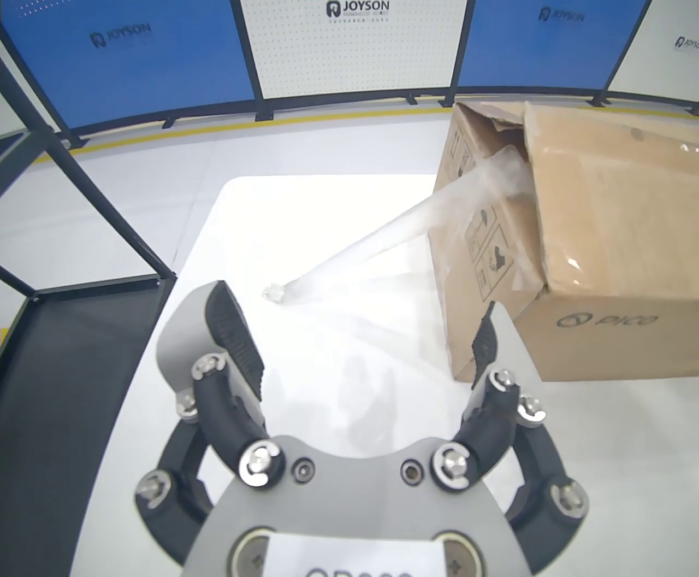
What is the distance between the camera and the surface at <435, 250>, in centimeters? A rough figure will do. The surface at <435, 250> sits about 33 cm away.
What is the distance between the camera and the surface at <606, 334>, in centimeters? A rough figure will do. The surface at <606, 334> sits about 16 cm away.
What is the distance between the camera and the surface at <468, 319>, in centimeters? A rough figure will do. The surface at <468, 319> sits about 22 cm away.
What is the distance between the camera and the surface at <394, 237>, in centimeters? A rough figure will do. The surface at <394, 237> sits about 22 cm away.
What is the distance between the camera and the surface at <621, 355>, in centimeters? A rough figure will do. The surface at <621, 355> sits about 19 cm away.
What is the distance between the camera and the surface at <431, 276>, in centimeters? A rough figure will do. The surface at <431, 276> sits about 33 cm away.
